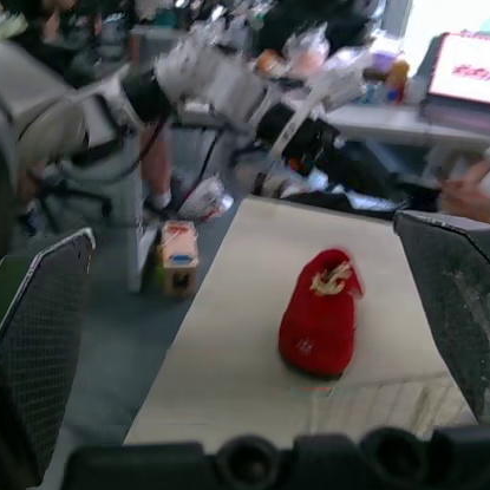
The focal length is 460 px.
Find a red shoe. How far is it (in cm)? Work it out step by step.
Pixel: (315, 338)
Opposite edges: (288, 305), (354, 318)
Apparent size = sqrt((354 - 288)^2 + (318 - 305)^2) = 67 px
Physical size: about 6.6 cm
Distance from the camera = focal length * physical size / apparent size = 460 * 6.6 / 67 = 45.3 cm
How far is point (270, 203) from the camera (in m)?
0.75
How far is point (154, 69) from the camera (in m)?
0.45
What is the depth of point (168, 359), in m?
0.45
